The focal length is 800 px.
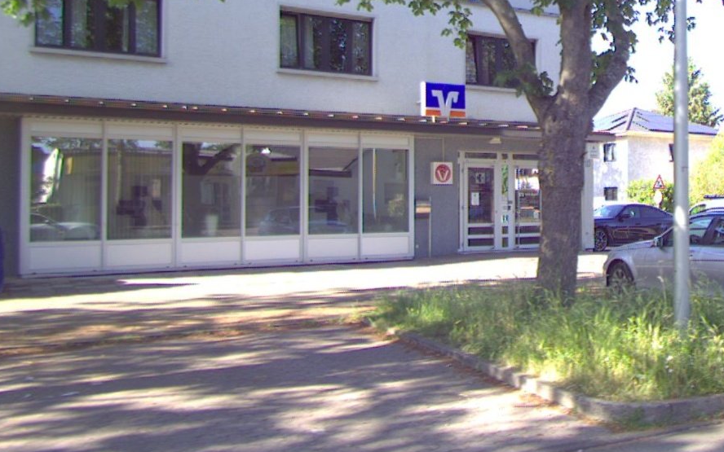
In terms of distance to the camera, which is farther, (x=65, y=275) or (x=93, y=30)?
(x=93, y=30)

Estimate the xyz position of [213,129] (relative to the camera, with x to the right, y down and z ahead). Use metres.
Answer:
(-2.90, -1.88, 16.97)

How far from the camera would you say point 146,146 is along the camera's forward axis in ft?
54.2

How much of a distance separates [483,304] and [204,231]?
31.8 feet

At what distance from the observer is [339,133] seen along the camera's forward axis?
1799cm

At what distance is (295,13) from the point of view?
18.4 metres

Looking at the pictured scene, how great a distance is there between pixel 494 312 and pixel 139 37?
11760 mm

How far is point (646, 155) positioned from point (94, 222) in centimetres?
4025

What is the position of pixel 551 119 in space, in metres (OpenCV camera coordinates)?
(2.01, -1.09, 8.35)

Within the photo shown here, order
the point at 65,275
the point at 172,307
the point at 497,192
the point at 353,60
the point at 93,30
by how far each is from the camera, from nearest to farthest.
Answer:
the point at 172,307 → the point at 65,275 → the point at 93,30 → the point at 353,60 → the point at 497,192

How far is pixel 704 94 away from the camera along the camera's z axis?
71.2 meters

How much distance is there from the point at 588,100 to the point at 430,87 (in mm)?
9428

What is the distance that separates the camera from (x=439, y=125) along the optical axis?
1780 cm

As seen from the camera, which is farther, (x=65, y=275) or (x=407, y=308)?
(x=65, y=275)

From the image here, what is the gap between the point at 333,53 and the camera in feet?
73.5

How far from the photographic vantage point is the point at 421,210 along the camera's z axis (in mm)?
19307

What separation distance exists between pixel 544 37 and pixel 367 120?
6.24m

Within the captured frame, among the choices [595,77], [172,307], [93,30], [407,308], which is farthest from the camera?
[93,30]

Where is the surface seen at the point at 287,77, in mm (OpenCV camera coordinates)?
(-1546, -3107, 17917)

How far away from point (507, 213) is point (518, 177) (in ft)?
11.3

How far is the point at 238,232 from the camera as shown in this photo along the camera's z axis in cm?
1719

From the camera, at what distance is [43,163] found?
52.3ft

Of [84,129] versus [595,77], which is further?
[84,129]
